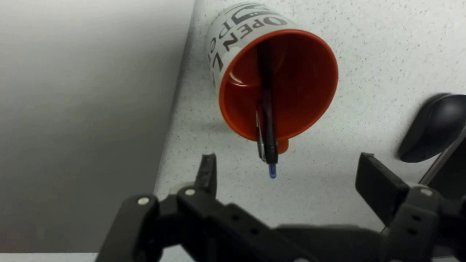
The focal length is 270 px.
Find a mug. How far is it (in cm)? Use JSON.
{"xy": [248, 24], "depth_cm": 18.4}
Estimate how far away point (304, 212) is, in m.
0.429
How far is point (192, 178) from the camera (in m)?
0.345
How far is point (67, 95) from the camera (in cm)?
23.7
